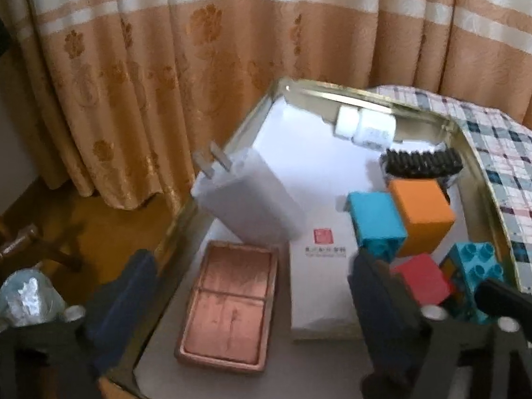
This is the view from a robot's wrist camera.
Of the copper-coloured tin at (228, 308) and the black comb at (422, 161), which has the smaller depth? The copper-coloured tin
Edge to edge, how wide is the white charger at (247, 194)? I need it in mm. 38 millimeters
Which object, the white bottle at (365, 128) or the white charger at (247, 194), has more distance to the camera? The white bottle
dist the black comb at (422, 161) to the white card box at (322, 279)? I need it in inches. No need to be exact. 5 inches
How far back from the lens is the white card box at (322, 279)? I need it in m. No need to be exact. 0.14 meters
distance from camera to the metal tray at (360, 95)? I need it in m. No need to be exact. 0.27 meters
